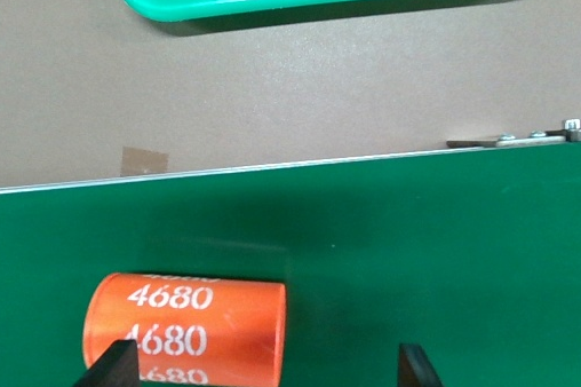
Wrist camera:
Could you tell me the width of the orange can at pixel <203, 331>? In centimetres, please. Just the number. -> 4.5
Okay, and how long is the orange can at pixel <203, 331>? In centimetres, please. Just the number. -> 8.5
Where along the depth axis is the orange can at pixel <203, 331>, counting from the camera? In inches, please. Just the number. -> 7.2
